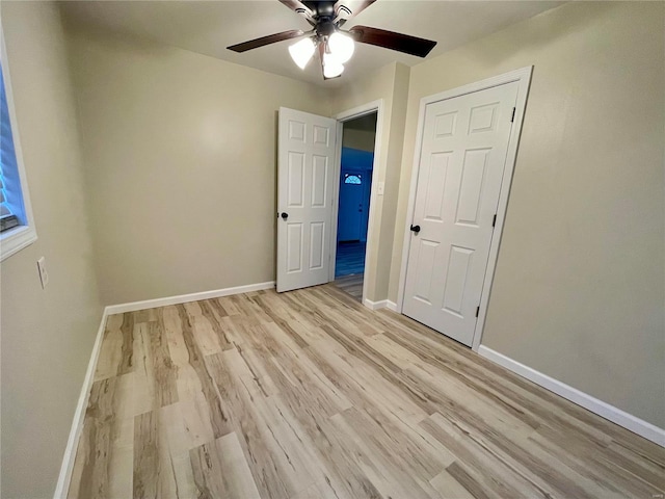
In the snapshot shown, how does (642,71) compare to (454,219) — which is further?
(454,219)

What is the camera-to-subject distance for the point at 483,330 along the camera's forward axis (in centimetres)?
211

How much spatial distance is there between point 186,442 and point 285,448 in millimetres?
484

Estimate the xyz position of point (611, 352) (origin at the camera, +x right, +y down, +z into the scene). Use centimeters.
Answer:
(162, 60, 153)

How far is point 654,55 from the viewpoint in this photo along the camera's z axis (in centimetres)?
133

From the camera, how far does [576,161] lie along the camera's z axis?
5.24 feet

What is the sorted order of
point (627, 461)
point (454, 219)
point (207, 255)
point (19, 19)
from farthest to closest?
point (207, 255) → point (454, 219) → point (627, 461) → point (19, 19)

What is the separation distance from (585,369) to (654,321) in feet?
1.47

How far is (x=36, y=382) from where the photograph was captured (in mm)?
918

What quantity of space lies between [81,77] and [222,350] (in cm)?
241

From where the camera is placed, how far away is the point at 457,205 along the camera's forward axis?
222 centimetres

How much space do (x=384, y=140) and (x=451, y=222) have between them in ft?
3.31

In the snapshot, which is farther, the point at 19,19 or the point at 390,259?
the point at 390,259

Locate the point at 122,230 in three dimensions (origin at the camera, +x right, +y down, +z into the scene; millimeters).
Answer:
(-1911, -175, 2400)

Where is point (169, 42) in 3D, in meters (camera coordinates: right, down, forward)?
(-1.40, -1.78, 2.27)

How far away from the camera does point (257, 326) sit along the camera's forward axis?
240 centimetres

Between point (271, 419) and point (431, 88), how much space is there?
9.16ft

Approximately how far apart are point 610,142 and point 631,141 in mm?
80

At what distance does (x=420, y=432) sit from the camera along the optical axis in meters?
1.41

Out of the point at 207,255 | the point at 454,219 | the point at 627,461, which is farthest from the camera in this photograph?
the point at 207,255

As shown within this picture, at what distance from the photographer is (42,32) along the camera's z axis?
135 centimetres

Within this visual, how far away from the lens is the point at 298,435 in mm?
1365

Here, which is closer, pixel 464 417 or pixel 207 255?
pixel 464 417
